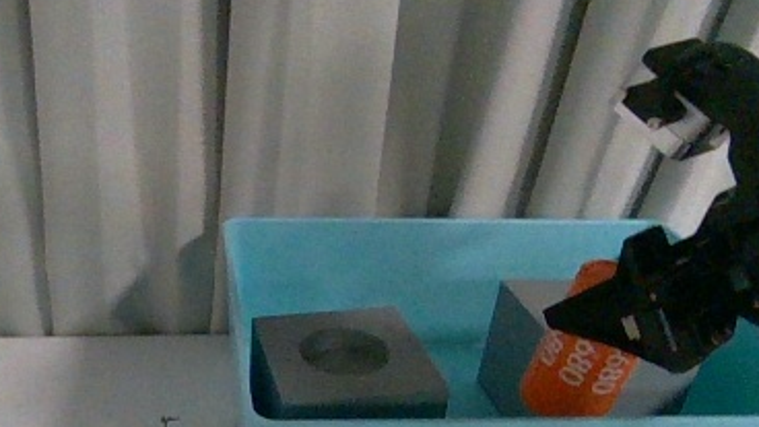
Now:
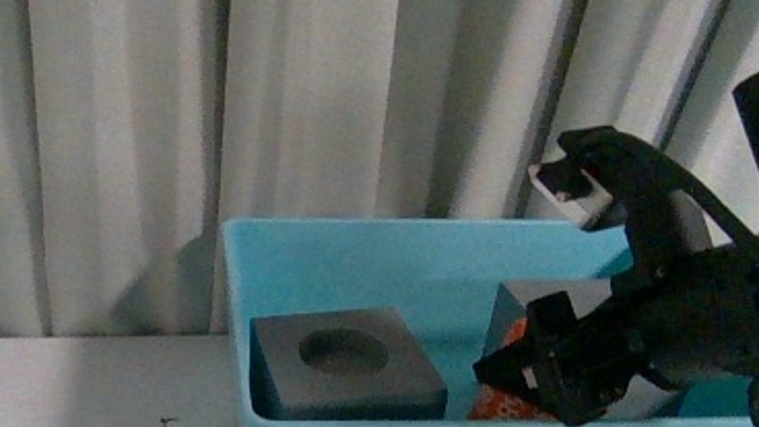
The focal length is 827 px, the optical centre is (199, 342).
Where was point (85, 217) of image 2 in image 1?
[86, 217]
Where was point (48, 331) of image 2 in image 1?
[48, 330]
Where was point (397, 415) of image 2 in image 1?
[398, 415]
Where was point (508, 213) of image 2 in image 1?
[509, 214]
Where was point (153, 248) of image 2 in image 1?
[154, 248]
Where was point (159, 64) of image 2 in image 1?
[160, 64]
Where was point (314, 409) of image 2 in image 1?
[315, 408]
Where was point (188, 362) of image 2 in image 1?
[189, 362]
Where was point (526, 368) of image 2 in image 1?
moved
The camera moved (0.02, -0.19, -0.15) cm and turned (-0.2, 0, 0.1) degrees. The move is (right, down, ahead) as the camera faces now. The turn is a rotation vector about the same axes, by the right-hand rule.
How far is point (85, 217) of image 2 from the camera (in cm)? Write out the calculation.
Match in image 1: (86, 217)
Lens distortion: small
Corrected for the turn = (86, 217) rotated by (0.2, 0, -0.1) degrees = (86, 214)
Disparity in y = 214 - 217 = -3 px, too small to triangulate
Depth by eye ≈ 57.0 cm
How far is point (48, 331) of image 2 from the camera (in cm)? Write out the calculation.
Match in image 1: (48, 330)
Lens distortion: small
Corrected for the turn = (48, 330) rotated by (0.2, 0, -0.1) degrees = (48, 327)
Disparity in y = 327 - 331 = -4 px, too small to triangulate
Depth by eye ≈ 63.4 cm
